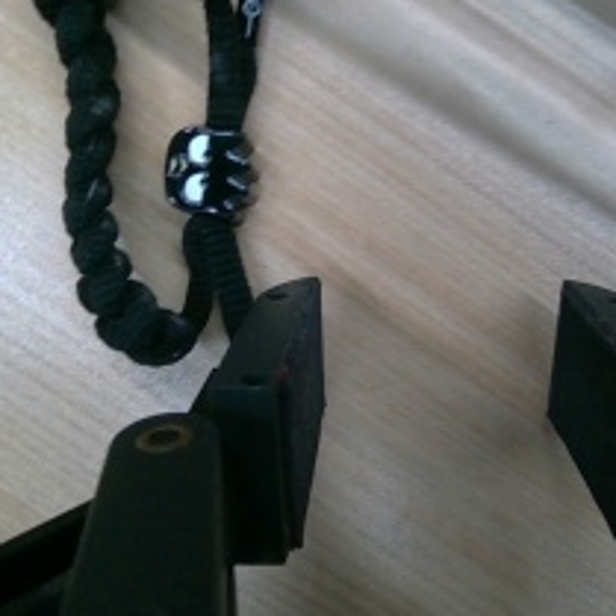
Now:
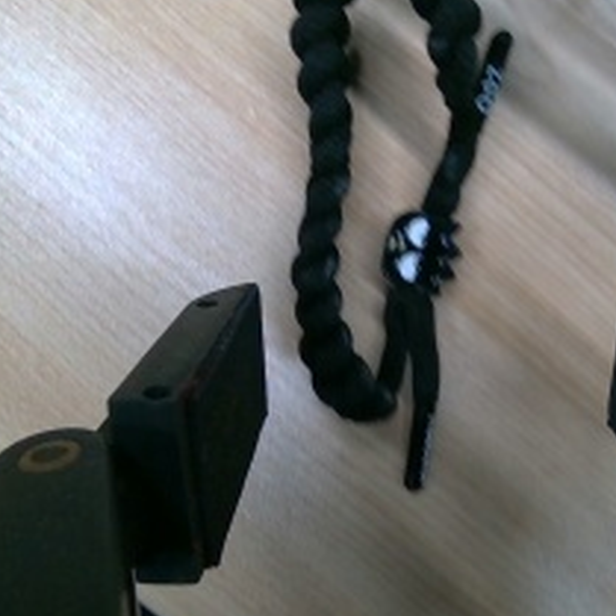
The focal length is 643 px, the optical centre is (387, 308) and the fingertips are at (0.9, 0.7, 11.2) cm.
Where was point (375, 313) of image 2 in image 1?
[171, 254]
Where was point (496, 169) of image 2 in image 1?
[284, 85]
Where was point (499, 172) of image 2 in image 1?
[287, 88]
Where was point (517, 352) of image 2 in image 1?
[333, 282]
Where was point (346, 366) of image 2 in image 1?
[123, 295]
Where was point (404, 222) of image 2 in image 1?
[184, 141]
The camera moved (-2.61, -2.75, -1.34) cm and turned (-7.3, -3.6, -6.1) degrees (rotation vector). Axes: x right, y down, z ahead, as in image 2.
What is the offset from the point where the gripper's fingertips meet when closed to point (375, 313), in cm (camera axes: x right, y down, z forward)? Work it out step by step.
Same point in image 1: (171, 254)
Lens distortion: small
With the camera's turn undone = (171, 254) rotated by (7.3, 3.6, 6.1) degrees = (222, 151)
Parallax in y = 151 - 313 = -162 px
Pixels from centre = 151 - 308 = -157 px
Depth = (focal length · move down - pixels from centre · move ahead) / parallax = (643 · (-2.75) - (-157) · (-1.34)) / (-162) = (-1768.25 - 210.38) / (-162) = -1978.63 / (-162) = 12.2 cm
Right of the camera = (x - centre x) · depth / focal length = (375 - 387) · 12.2 / 643 = -0.2 cm
Down from the camera = (y - centre y) · depth / focal length = (313 - 308) · 12.2 / 643 = 0.1 cm
Offset = (right, down, depth) - fingertips = (-0.2, 0.1, 12.2) - (0.9, 0.7, 11.2) = (-1.1, -0.6, 1.0) cm
Is that point where the fingertips would close? maybe
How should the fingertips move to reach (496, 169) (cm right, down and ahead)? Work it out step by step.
Same point in image 1: (284, 85)
Lens distortion: small
With the camera's turn undone = (284, 85) rotated by (7.3, 3.6, 6.1) degrees = (350, -18)
Parallax in y = -18 - 169 = -187 px
Pixels from centre = -18 - 308 = -326 px
Depth = (focal length · move down - pixels from centre · move ahead) / parallax = (643 · (-2.75) - (-326) · (-1.34)) / (-187) = (-1768.25 - 436.84) / (-187) = -2205.09 / (-187) = 11.8 cm
Right of the camera = (x - centre x) · depth / focal length = (496 - 387) · 11.8 / 643 = 2.0 cm
Down from the camera = (y - centre y) · depth / focal length = (169 - 308) · 11.8 / 643 = -2.6 cm
Offset = (right, down, depth) - fingertips = (2.0, -2.6, 11.8) - (0.9, 0.7, 11.2) = (1.1, -3.3, 0.6) cm
Is that point where the fingertips would close? no
